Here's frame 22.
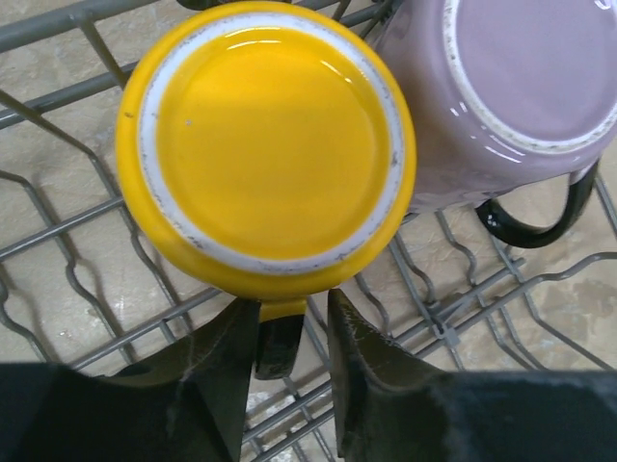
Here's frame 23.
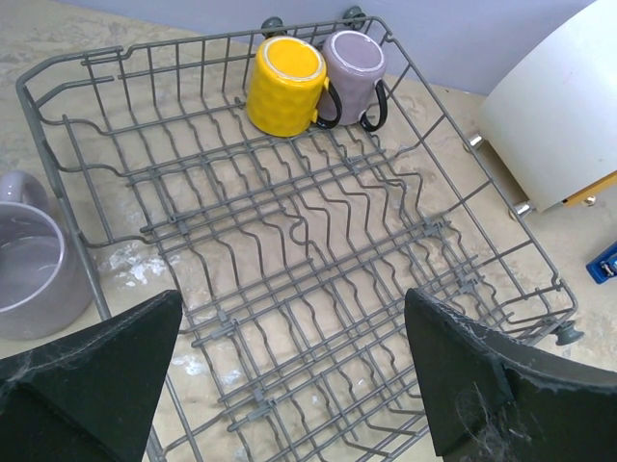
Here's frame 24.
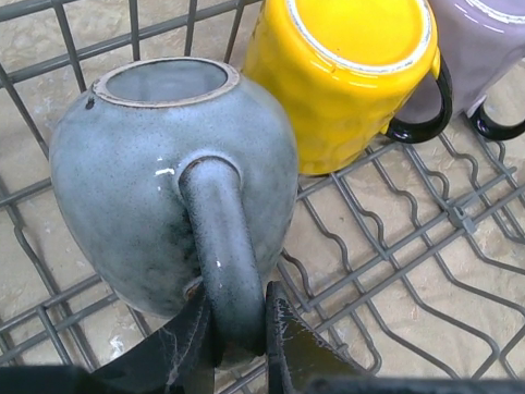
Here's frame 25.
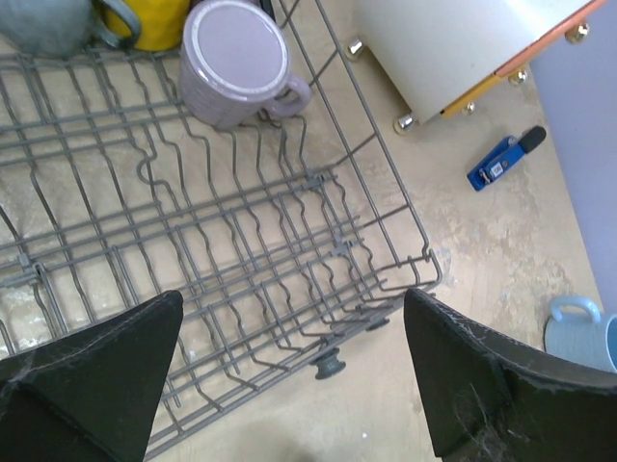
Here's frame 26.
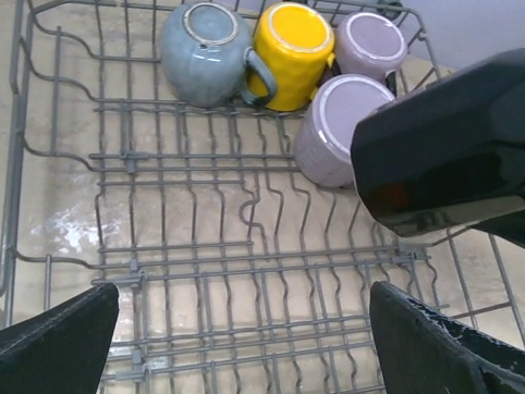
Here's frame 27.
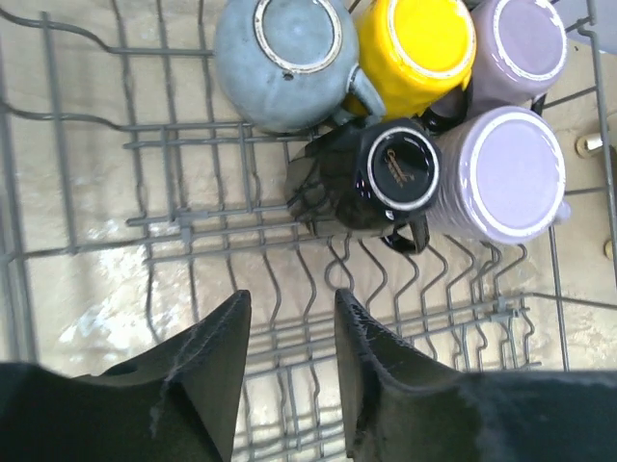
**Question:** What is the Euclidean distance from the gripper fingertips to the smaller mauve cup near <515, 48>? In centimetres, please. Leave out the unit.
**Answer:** 26.0

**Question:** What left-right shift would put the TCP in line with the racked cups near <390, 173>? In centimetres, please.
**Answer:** right 5.3

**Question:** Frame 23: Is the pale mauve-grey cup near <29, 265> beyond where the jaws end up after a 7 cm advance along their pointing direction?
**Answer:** yes

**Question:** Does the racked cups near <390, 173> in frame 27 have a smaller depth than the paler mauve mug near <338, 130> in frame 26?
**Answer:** yes

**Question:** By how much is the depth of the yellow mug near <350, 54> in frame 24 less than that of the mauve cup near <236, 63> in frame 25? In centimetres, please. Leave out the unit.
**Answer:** 16.3

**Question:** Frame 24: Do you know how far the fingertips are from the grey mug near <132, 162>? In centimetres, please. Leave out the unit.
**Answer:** 5.7

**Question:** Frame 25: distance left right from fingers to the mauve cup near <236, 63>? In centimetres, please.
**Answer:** left 6.0

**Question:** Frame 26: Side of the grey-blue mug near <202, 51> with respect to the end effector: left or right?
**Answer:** left

